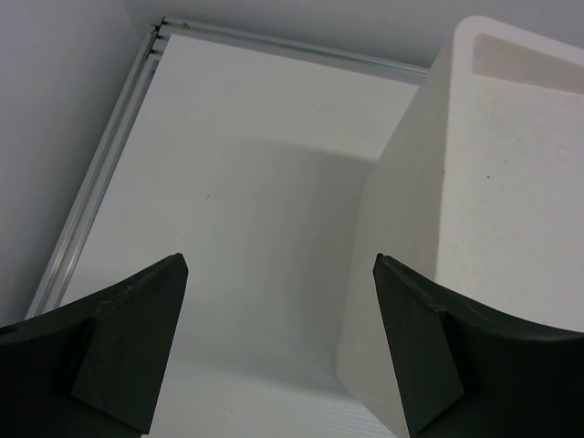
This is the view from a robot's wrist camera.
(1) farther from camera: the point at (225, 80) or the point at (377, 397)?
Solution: point at (225, 80)
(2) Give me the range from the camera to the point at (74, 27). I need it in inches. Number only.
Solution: 19.5
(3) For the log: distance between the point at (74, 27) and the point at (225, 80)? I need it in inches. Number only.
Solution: 8.6
